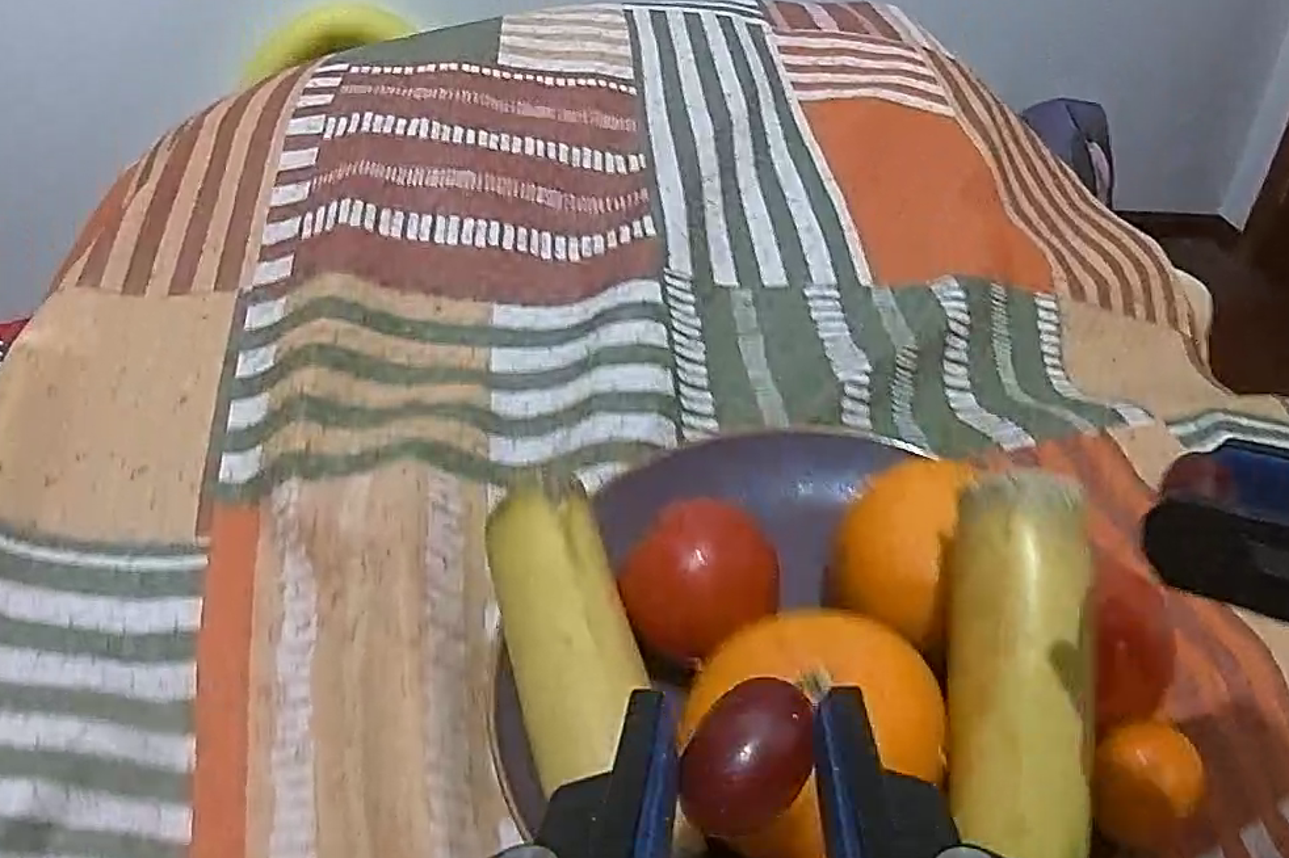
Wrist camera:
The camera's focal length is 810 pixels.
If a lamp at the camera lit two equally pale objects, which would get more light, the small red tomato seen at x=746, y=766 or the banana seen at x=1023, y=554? the small red tomato
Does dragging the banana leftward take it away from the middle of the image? no
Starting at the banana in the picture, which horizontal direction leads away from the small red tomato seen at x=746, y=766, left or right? right
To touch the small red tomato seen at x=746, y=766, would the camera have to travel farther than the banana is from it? no
